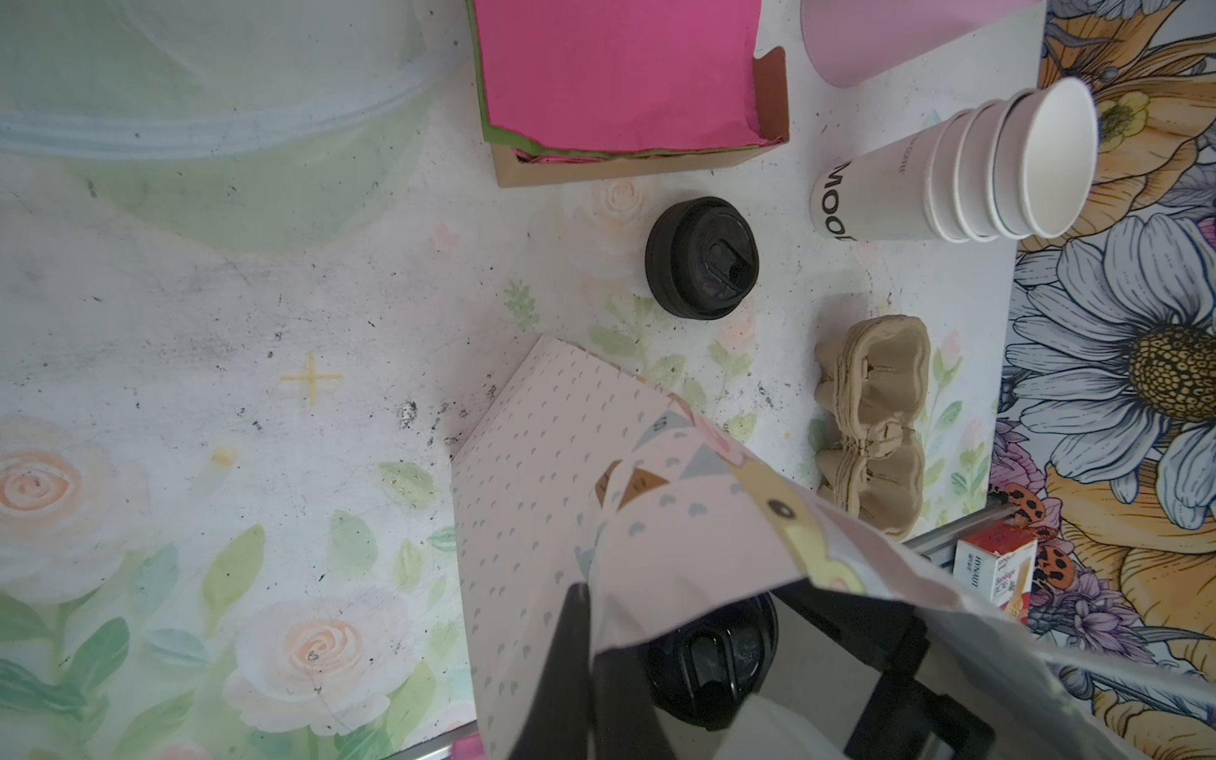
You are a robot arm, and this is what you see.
Q1. Is the black lid at (x=703, y=257) small enough across to fit a 2 inches opening? (yes/no)
A1. No.

Q2. How far does the camera sit from the black lid at (x=703, y=257)? Spell it out.
A2. Thirteen inches.

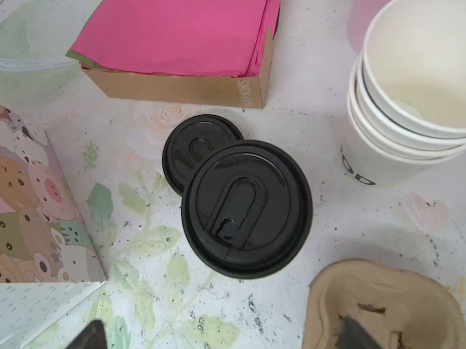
Q3. Is the lid at (x=247, y=196) small enough across to fit a 6 inches opening? (yes/no)
A3. Yes.

Q4. How far does the camera sit from the lid at (x=247, y=196)? Spell it out.
A4. Eight inches.

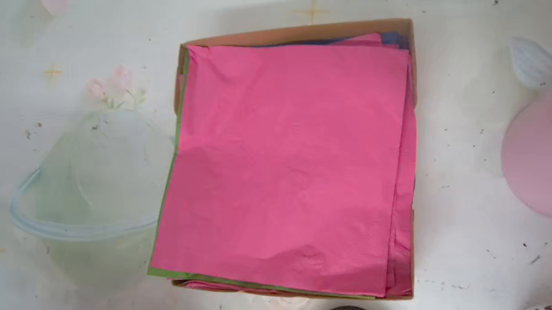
Q5. Is the pink napkin at (x=288, y=210) small enough across to fit a 3.6 inches opening? (yes/no)
A5. No.

Q6. How far does the camera sit from the pink napkin at (x=288, y=210)? Spell it out.
A6. Eleven inches.

